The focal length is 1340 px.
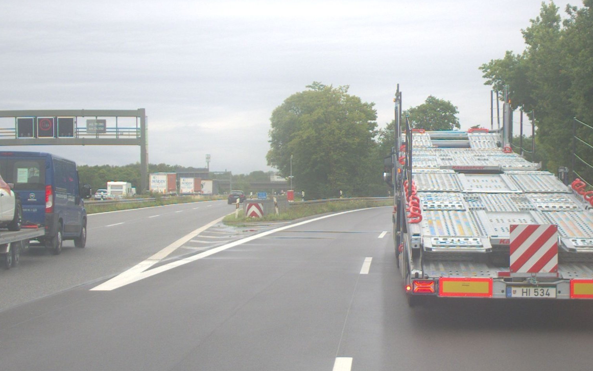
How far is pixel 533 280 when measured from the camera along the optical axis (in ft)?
43.4

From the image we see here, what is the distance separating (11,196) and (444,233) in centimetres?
1205

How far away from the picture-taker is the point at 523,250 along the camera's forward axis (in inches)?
537

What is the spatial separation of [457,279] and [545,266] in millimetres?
916

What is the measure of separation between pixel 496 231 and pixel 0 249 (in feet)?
35.0

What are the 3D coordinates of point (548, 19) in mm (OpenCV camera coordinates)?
(14956, -9769, 79470)

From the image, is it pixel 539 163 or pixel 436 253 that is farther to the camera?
pixel 539 163

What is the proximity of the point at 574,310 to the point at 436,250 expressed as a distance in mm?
1596

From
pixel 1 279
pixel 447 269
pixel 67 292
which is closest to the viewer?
pixel 447 269

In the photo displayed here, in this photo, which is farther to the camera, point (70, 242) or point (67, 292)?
point (70, 242)

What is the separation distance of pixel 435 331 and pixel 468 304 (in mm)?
442

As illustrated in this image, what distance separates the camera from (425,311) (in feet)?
44.0

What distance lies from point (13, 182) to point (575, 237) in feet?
55.5

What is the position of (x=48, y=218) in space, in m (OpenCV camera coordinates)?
(-5.10, 0.67, 27.71)

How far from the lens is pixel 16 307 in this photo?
17.1 m

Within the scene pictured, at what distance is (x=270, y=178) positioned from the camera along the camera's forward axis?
238ft

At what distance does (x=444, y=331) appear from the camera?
13.4 meters

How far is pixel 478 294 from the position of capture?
1333 centimetres

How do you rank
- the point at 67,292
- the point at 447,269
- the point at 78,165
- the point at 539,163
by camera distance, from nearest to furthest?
1. the point at 447,269
2. the point at 67,292
3. the point at 539,163
4. the point at 78,165

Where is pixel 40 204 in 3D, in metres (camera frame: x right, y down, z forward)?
(-5.30, 0.39, 27.83)

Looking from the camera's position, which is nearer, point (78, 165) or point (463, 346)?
point (463, 346)

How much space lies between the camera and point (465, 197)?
18244 mm

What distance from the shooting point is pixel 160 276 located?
23085 mm
